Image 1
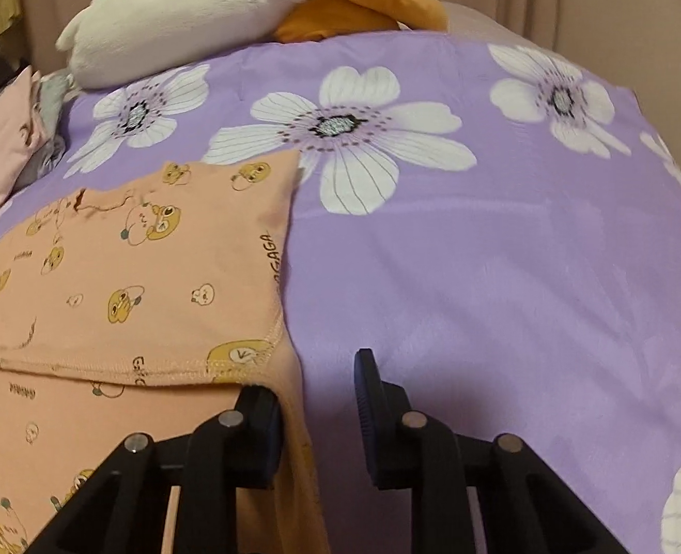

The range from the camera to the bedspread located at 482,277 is 14 cm.
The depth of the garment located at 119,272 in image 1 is 15 cm.
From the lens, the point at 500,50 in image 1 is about 29 cm away.
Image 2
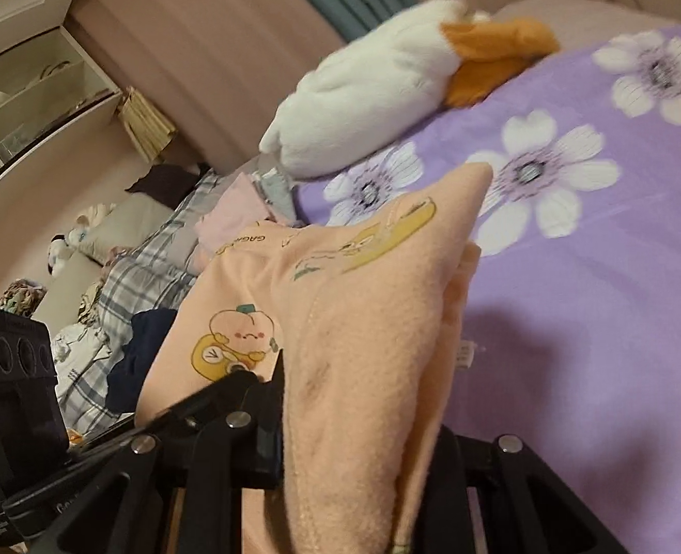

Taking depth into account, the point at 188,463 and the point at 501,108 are 52 cm apart.
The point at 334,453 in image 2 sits 6 cm from the camera.
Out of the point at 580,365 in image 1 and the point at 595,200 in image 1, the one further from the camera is the point at 595,200 in image 1.
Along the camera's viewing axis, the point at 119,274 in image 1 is 15 cm out.
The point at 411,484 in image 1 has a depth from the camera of 7 cm.
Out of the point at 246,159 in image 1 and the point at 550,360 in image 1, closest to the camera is the point at 550,360 in image 1.
